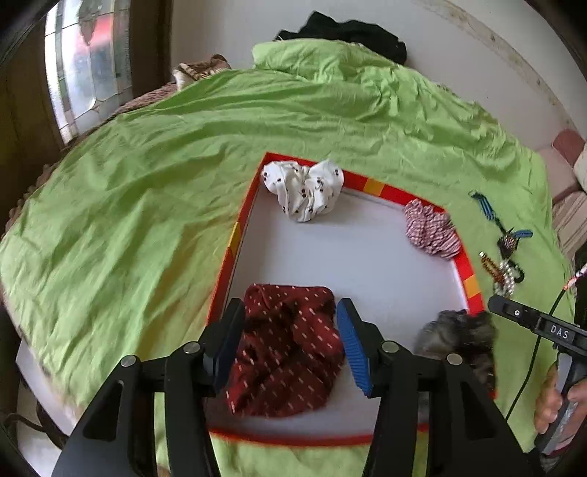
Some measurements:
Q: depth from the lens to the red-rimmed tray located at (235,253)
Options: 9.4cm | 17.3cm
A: 17.3cm
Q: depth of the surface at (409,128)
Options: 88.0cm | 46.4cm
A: 46.4cm
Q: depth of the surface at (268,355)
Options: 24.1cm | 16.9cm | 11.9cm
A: 11.9cm
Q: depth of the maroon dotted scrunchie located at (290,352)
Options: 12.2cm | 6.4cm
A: 12.2cm
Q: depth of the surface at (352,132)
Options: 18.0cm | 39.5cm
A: 39.5cm
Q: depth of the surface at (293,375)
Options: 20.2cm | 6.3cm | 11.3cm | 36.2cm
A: 11.3cm
